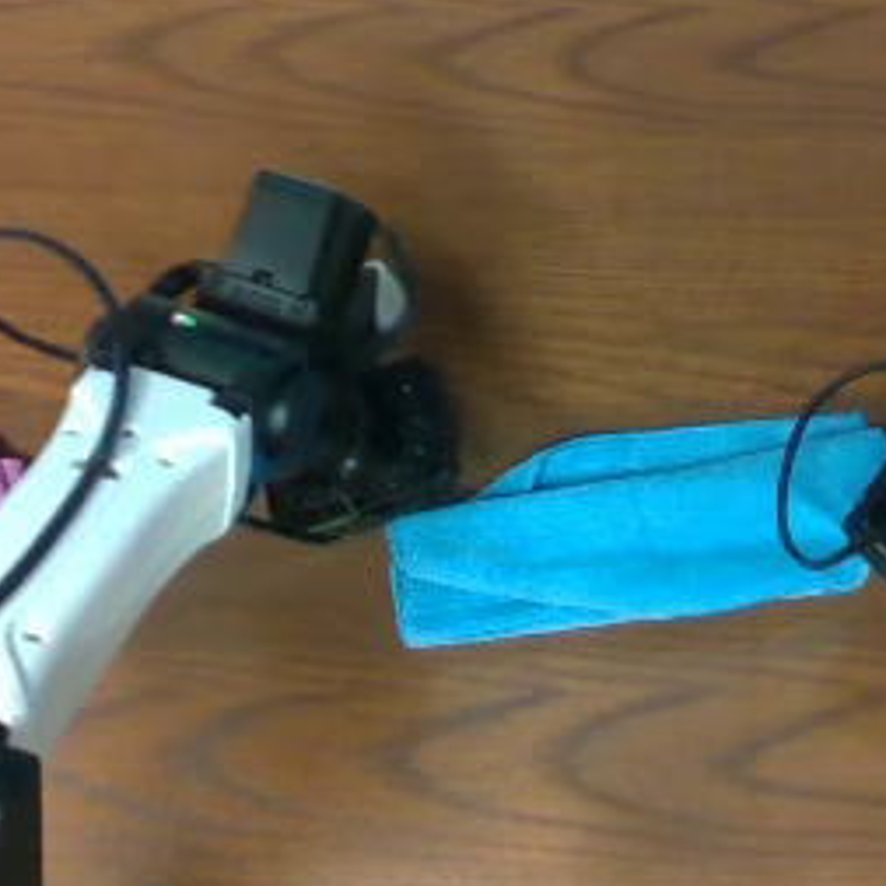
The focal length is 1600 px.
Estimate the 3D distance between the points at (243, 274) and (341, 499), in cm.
13.4
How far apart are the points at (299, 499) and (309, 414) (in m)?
0.146
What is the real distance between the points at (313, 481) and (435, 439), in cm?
6.4
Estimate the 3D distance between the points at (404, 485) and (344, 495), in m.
0.029
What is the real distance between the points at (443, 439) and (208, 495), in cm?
19.5
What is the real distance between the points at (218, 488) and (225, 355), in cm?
5.5
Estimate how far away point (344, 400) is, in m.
0.723
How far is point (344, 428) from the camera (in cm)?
71.9
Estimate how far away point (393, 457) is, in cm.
75.8
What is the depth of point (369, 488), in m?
0.757
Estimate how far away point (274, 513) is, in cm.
78.9
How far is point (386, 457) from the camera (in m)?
0.753
